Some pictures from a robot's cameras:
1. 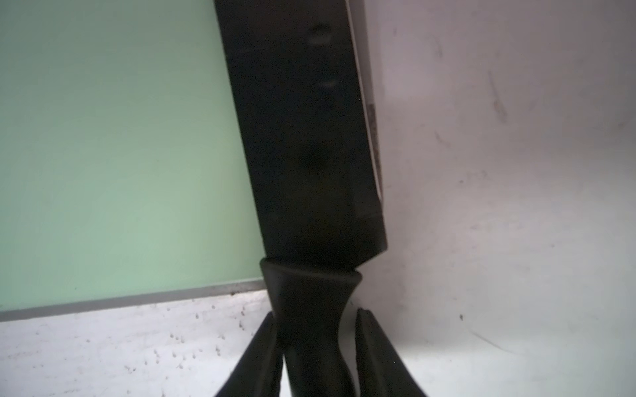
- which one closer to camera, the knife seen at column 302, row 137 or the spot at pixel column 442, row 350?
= knife seen at column 302, row 137
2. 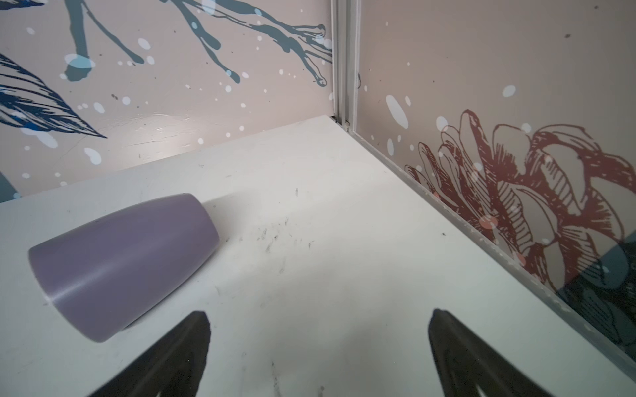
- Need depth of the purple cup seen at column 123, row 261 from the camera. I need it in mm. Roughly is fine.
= 168
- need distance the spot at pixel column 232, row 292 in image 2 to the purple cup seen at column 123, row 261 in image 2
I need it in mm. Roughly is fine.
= 88
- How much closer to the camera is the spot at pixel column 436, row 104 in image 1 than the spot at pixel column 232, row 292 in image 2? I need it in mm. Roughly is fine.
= 129
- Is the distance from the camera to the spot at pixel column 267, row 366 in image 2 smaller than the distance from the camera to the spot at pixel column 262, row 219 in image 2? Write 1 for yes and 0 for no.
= 1
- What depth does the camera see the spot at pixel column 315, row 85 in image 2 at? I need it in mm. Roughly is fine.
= 449
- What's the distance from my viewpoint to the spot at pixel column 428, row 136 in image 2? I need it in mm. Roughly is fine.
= 317
